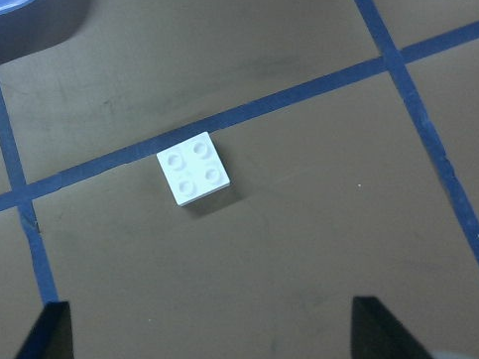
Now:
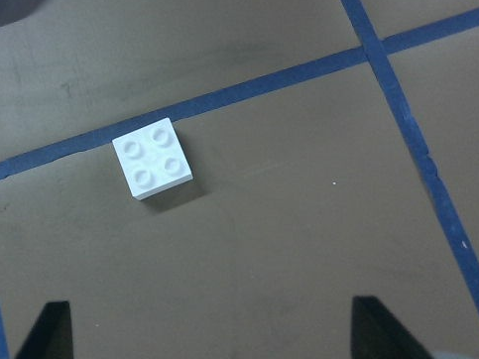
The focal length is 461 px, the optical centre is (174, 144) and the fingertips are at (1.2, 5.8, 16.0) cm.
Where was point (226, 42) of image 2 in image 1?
[255, 56]
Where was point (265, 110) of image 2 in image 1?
[293, 120]
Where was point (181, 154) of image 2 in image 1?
[220, 164]
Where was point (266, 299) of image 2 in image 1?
[301, 292]
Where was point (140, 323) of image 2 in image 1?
[188, 317]
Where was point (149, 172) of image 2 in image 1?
[191, 182]
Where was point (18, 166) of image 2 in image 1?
[69, 178]
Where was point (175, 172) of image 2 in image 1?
[214, 181]
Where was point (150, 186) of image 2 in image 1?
[192, 194]
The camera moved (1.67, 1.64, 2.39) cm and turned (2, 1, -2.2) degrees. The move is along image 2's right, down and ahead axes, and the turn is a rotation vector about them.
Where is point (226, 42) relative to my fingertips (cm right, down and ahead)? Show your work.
In image 1: (255, 56)
Lens distortion: small
With the camera's turn undone = (255, 56) rotated by (-2, -1, 2.2) degrees = (249, 76)
Parallax in y = 76 - 42 = 34 px
Pixels from centre = 76 - 144 = -68 px
Depth = (focal length * move down - pixels from centre * move ahead) / parallax = (461 * 1.64 - (-68) * 2.39) / 34 = (756.04 - (-162.52)) / 34 = 918.56 / 34 = 27.0 cm
Right of the camera = (x - centre x) * depth / focal length = (226 - 174) * 27.0 / 461 = 3.0 cm
Down from the camera = (y - centre y) * depth / focal length = (42 - 144) * 27.0 / 461 = -6.0 cm
From the fingertips = (right, down, depth) - fingertips = (3.0, -6.0, 27.0) - (1.2, 5.8, 16.0) = (1.8, -11.8, 11.0) cm
Between the fingers? no
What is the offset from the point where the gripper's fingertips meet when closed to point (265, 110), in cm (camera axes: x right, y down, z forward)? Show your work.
In image 1: (293, 120)
Lens distortion: small
With the camera's turn undone = (293, 120) rotated by (-2, -1, 2.2) degrees = (285, 141)
Parallax in y = 141 - 110 = 31 px
Pixels from centre = 141 - 144 = -3 px
Depth = (focal length * move down - pixels from centre * move ahead) / parallax = (461 * 1.64 - (-3) * 2.39) / 31 = (756.04 - (-7.17)) / 31 = 763.21 / 31 = 24.6 cm
Right of the camera = (x - centre x) * depth / focal length = (265 - 174) * 24.6 / 461 = 4.9 cm
Down from the camera = (y - centre y) * depth / focal length = (110 - 144) * 24.6 / 461 = -1.8 cm
From the fingertips = (right, down, depth) - fingertips = (4.9, -1.8, 24.6) - (1.2, 5.8, 16.0) = (3.7, -7.6, 8.6) cm
Between the fingers? no
